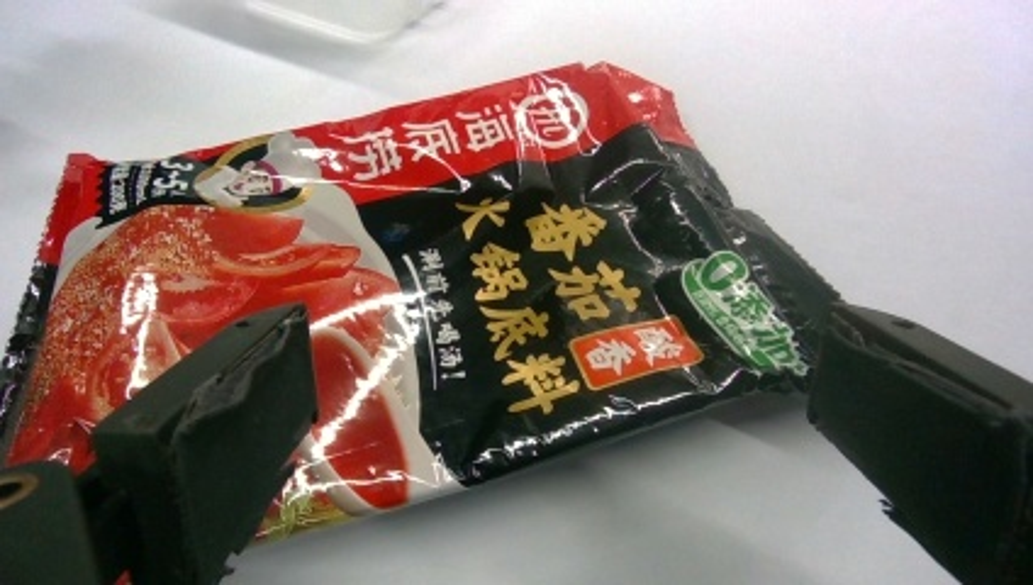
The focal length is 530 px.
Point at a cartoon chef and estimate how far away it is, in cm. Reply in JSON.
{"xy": [264, 184], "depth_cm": 17.5}
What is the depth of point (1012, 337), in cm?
17.0
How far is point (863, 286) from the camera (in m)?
0.183
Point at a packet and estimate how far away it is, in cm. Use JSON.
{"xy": [515, 249], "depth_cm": 16.2}
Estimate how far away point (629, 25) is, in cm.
28.7
